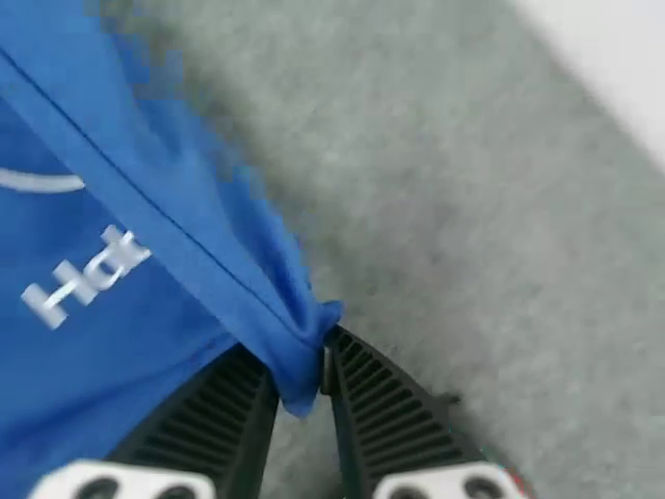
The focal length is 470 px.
Distance of the spot at (x=342, y=276) from the lens in cm? Digits only. 23.5
When you look at this photo, can you tell me which of the two, the spot at (x=380, y=255) or the spot at (x=317, y=337), is positioned farther away from the camera that took it? spot at (x=380, y=255)
What is the distance between the spot at (x=317, y=337) and the spot at (x=276, y=427), measured point to point in cm? Digits only. 10.9
Guess how far the spot at (x=648, y=64) is from the lens. (in cm) Digits only. 30.4
How far from the camera would you say the spot at (x=262, y=87) is in cm? Digits only. 22.5
Checking: how far is the spot at (x=276, y=427) from my camera right now in cm? Digits only. 21.6
Now find how far the spot at (x=342, y=276) is from the spot at (x=380, y=255). (in cm) Digits only. 2.5
